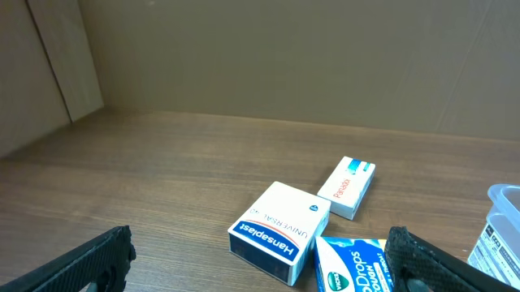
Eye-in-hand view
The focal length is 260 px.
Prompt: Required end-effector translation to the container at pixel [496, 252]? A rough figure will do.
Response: 8 inches right / 4 inches down / 4 inches forward

